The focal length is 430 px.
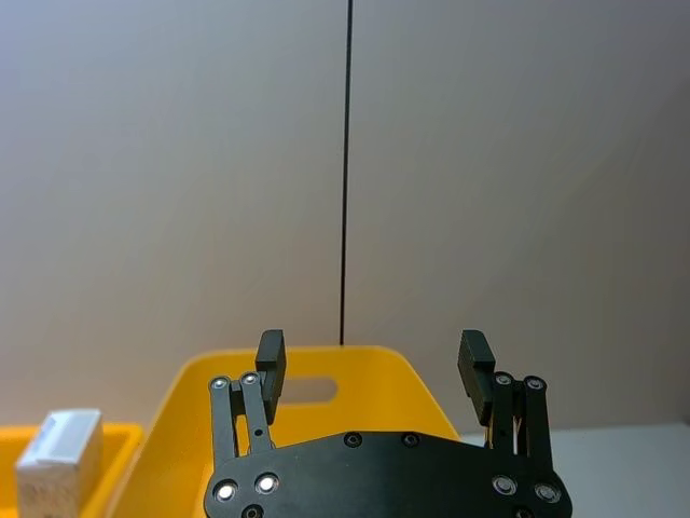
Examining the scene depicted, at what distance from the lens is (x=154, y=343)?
412 millimetres

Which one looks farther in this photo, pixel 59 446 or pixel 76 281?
pixel 76 281

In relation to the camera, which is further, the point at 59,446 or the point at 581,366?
the point at 581,366

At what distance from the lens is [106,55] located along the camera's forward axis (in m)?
0.354

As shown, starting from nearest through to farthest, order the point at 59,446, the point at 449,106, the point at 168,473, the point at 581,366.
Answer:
the point at 59,446 → the point at 168,473 → the point at 449,106 → the point at 581,366

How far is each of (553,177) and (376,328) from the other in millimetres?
229

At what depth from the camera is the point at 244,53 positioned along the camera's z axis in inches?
14.35

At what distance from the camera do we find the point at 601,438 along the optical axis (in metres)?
0.473

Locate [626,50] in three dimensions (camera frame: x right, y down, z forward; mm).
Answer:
(260, -194, 389)

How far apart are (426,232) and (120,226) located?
0.286 metres

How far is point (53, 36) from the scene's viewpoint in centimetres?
34.6

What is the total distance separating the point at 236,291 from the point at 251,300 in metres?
0.017

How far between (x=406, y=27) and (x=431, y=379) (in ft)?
1.131

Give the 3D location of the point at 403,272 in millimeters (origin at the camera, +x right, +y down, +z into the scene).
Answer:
(56, 13, 422)

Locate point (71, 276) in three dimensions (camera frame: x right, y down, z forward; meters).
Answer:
(-0.255, 0.016, 0.390)

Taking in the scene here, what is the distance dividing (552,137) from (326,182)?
0.221 meters

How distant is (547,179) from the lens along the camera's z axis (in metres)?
0.412

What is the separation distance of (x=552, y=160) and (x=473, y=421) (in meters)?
0.290

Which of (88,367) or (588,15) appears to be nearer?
(588,15)

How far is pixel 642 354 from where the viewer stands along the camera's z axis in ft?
1.534

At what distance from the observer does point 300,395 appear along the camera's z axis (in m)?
0.438

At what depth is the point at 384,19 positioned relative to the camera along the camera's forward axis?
0.368m

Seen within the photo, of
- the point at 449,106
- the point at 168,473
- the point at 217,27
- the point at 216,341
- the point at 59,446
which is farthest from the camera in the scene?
the point at 216,341
